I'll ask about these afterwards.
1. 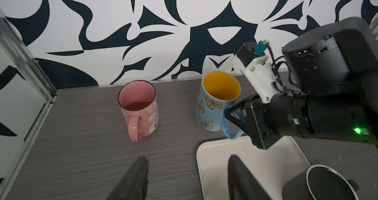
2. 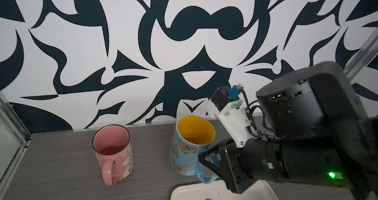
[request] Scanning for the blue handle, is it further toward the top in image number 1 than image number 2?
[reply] yes
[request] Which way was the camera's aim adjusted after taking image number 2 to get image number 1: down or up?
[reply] down
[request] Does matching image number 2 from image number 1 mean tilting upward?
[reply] yes
